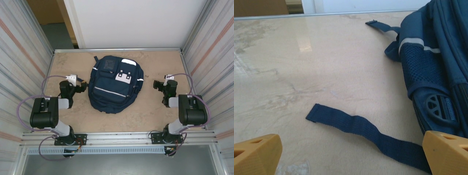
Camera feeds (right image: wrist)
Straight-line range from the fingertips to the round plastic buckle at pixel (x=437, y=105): 10 centimetres.
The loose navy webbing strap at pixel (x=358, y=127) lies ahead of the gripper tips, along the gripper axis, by 5 centimetres.
